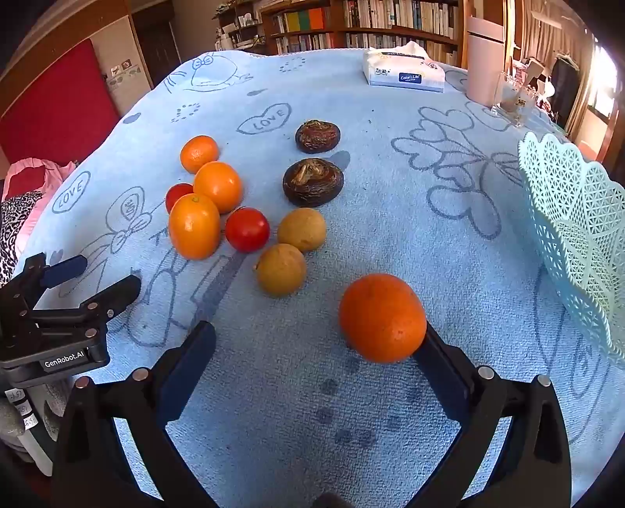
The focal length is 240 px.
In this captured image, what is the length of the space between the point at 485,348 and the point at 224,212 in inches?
7.26

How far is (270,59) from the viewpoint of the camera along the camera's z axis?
1.377ft

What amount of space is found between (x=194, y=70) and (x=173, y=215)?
437mm

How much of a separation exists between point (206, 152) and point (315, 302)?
6.66 inches

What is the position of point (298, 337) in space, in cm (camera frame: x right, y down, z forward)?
(-0.5, 3.9, 11.0)

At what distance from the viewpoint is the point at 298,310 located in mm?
119

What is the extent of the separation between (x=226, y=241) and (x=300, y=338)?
0.082 meters

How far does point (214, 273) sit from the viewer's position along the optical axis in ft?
0.447

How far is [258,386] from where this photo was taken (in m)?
0.097

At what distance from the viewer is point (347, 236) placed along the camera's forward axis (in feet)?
0.470

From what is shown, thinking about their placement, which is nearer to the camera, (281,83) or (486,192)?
(486,192)

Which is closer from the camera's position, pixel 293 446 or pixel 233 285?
pixel 293 446

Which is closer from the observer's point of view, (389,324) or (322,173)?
(389,324)

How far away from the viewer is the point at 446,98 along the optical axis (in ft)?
0.843

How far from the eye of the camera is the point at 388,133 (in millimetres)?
205

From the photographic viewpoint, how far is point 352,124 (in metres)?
0.221

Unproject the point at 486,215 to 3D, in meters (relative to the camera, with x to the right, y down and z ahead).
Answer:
(0.128, -0.029, 0.138)
